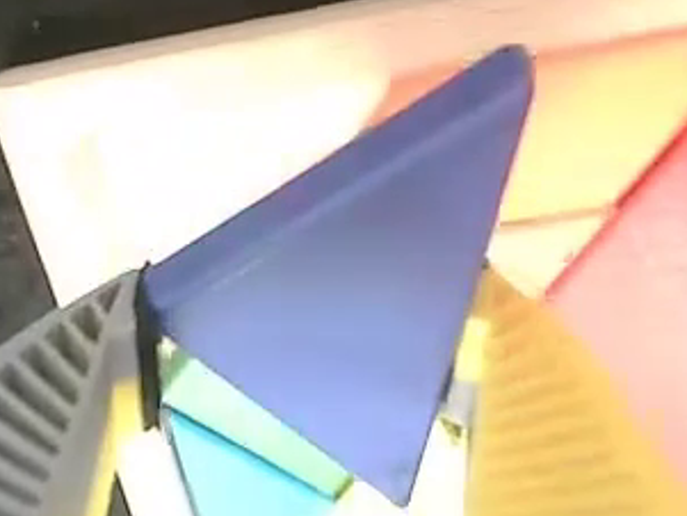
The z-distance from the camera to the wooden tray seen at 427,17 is 0.138 m.
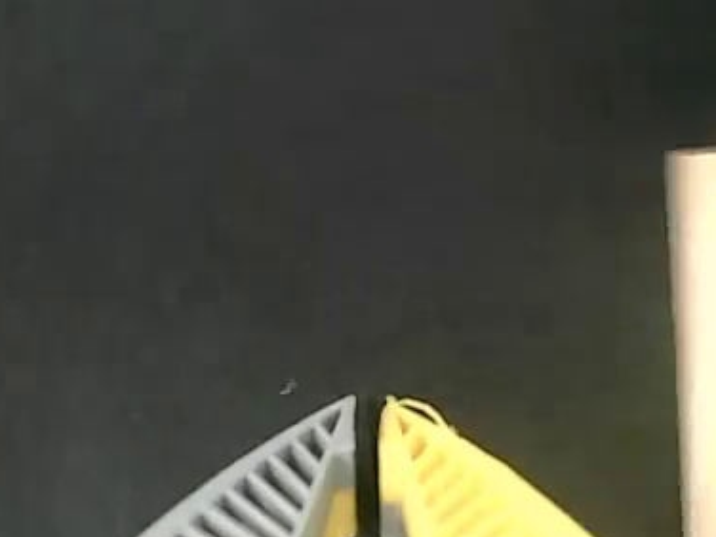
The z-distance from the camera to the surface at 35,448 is 0.243 m.
